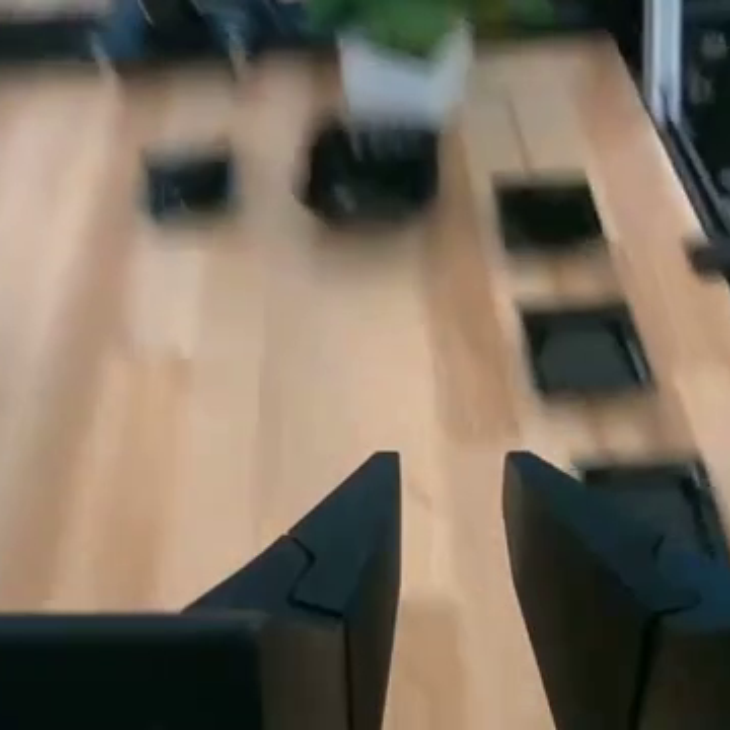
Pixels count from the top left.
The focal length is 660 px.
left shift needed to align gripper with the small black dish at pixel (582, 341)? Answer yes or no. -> No.
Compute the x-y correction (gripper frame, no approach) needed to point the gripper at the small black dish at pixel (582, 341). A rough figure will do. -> It's 9 centimeters right and 5 centimeters down.
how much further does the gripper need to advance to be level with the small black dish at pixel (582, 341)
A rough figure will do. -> 25 centimeters more.
